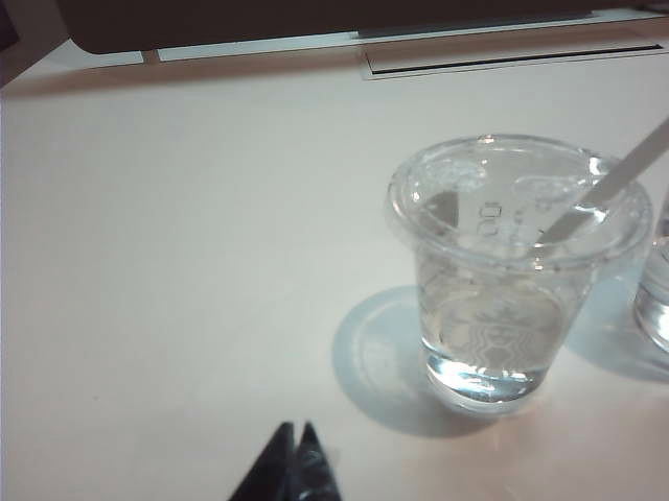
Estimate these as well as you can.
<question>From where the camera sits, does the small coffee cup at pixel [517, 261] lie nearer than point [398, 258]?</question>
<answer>Yes.</answer>
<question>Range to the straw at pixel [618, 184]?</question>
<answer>16.4cm.</answer>
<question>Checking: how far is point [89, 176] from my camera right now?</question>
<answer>45.1cm.</answer>
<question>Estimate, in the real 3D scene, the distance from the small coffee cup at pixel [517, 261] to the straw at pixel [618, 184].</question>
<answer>4.5cm.</answer>
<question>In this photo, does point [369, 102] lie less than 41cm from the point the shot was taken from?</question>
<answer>No.</answer>
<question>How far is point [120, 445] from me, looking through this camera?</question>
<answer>23.1cm.</answer>
